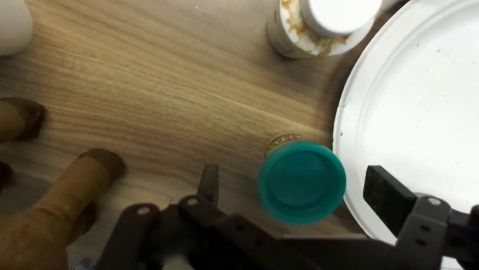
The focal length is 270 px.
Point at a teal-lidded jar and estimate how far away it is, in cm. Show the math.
Pixel: (302, 182)
Endpoints: (288, 222), (314, 142)
Size in pixels = sqrt((314 - 288)^2 + (222 - 142)^2) = 84 px
Actual size: about 5.4 cm
Depth = focal length * actual size / size in pixels = 270 * 5.4 / 84 = 17.4 cm
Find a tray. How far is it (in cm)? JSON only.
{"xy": [423, 112], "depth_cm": 20.1}
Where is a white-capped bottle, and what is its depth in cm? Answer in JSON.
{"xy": [323, 32], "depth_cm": 10.4}
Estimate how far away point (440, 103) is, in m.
0.20
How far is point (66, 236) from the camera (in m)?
0.15
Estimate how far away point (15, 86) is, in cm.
20.0
